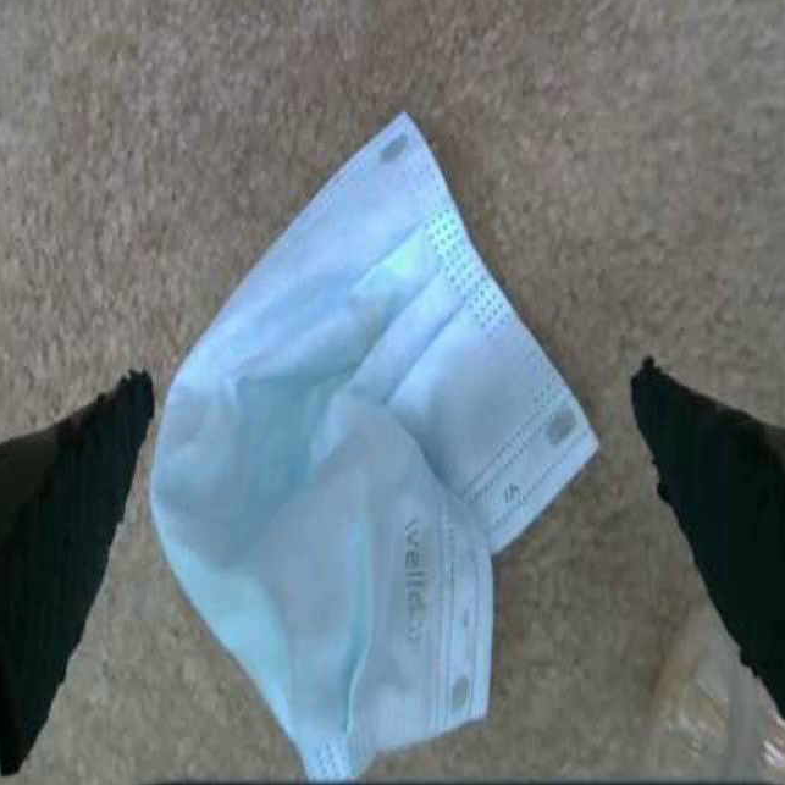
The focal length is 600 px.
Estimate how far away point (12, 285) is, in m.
0.201
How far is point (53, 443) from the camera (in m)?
0.094
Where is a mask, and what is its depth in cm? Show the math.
Position in the image: (369, 427)
Opposite edges: (174, 572), (545, 355)
Size in the image = √((545 - 174)² + (572 - 355)²) = 430 px
Actual size ≈ 10.1 cm
Depth = focal length · actual size / size in the image = 600 · 10.1 / 430 = 14.1 cm
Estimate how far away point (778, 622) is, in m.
0.086
